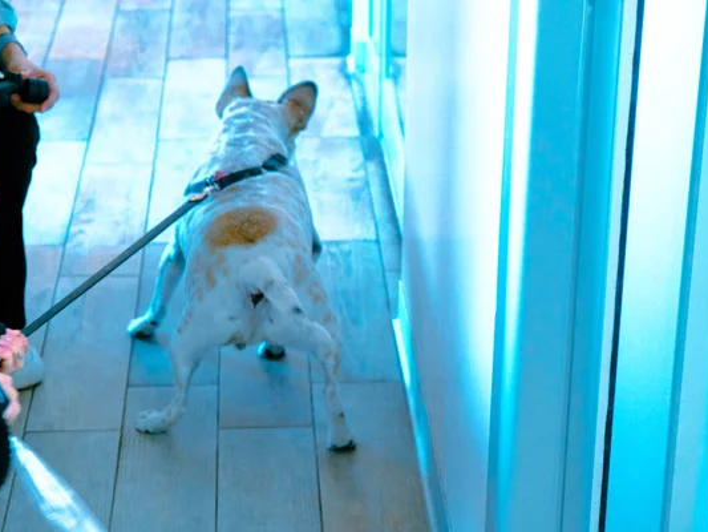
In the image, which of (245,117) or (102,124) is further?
(102,124)

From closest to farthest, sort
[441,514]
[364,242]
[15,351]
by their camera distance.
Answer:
1. [15,351]
2. [441,514]
3. [364,242]

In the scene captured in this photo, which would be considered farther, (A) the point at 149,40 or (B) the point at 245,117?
(A) the point at 149,40

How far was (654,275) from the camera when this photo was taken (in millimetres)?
1136

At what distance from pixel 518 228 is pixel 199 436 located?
1.23m

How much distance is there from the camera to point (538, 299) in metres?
1.42

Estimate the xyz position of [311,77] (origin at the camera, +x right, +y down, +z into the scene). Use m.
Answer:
(-0.16, -0.73, 4.40)

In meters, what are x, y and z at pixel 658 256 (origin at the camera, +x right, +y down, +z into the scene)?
(0.30, -0.01, 1.12)

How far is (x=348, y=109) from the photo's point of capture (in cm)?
411

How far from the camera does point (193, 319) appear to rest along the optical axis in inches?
86.9

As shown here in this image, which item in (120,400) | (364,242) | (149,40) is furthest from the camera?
(149,40)

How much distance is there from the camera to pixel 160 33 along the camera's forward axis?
4.88 metres

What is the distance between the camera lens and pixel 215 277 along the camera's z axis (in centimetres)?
217

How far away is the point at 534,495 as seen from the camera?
1.54m

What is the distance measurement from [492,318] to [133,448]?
1.09 meters

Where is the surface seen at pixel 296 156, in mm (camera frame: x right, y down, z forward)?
(-188, -360, 3736)

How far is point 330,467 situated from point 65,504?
87 centimetres

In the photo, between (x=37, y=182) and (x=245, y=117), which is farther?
(x=37, y=182)

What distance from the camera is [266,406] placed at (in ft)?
8.31

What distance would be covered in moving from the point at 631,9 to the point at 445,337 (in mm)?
877

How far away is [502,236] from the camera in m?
1.47

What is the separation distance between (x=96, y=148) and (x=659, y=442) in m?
2.95

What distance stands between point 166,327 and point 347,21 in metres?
2.50
